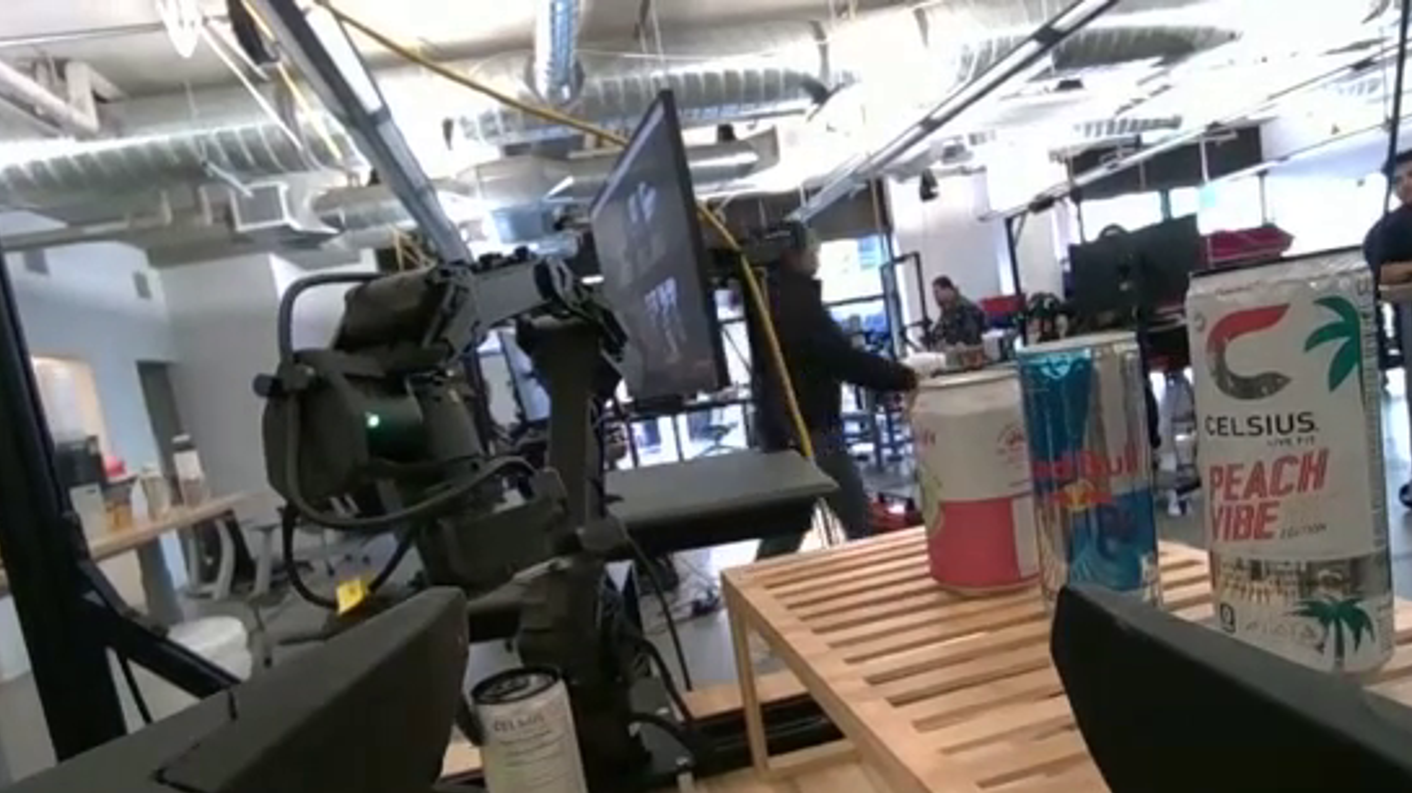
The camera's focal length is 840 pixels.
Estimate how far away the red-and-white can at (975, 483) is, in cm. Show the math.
Physical span ≈ 12.2 cm
Edge pixels: (962, 374), (988, 592)
Span in the image = sqrt((988 - 962)^2 + (592 - 374)^2) = 220 px
Depth = focal length * physical span / span in the image = 840 * 12.2 / 220 = 46.6 cm
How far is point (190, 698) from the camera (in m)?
0.63
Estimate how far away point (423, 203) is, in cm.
434.1
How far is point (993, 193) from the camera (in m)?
5.19
